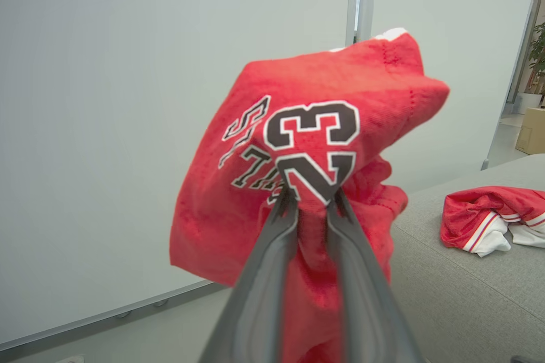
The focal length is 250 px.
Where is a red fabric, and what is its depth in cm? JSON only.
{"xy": [469, 204], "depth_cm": 45.4}
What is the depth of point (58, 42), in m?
0.383
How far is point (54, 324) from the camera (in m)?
0.536
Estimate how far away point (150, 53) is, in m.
0.456
